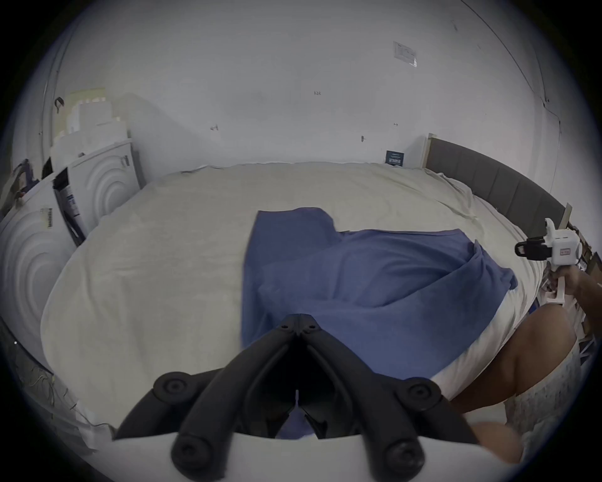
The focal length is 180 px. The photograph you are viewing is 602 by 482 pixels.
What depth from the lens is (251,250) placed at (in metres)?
0.332

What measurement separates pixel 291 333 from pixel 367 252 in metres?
0.283

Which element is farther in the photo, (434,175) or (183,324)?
(434,175)

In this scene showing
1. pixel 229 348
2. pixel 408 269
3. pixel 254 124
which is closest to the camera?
pixel 229 348

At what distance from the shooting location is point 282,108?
878 millimetres

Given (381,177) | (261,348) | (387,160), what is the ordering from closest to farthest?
(261,348) → (381,177) → (387,160)

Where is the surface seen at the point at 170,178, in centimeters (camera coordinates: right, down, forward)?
(-75.0, -36.2, 79.3)

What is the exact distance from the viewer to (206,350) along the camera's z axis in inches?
7.22

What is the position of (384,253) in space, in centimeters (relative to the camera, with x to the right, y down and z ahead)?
(16.5, 2.3, 32.9)

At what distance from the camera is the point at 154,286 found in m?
0.250

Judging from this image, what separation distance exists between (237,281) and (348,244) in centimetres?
22.1

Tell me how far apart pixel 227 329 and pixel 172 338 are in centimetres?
8.9

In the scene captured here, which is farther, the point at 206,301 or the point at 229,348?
the point at 206,301

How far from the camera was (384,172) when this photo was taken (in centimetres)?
87.9

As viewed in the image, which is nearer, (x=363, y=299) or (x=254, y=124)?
(x=363, y=299)

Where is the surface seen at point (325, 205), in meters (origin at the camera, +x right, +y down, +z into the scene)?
(0.071, -0.105, 0.506)

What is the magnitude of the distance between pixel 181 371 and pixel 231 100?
122.2 cm

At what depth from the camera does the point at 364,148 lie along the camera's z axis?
1.098 m

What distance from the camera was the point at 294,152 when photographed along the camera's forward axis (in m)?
1.051

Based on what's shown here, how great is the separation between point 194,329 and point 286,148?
1095 millimetres

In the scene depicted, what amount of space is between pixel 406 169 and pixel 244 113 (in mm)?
1097

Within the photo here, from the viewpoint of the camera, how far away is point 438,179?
2.904ft

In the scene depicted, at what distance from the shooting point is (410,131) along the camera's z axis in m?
1.035
